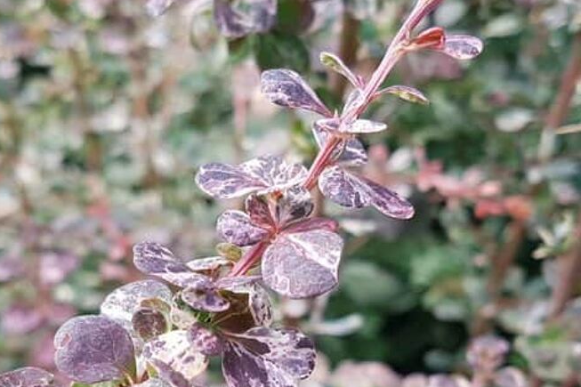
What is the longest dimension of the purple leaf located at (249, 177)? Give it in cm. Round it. 2
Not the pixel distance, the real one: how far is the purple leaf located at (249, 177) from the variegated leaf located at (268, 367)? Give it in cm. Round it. 4
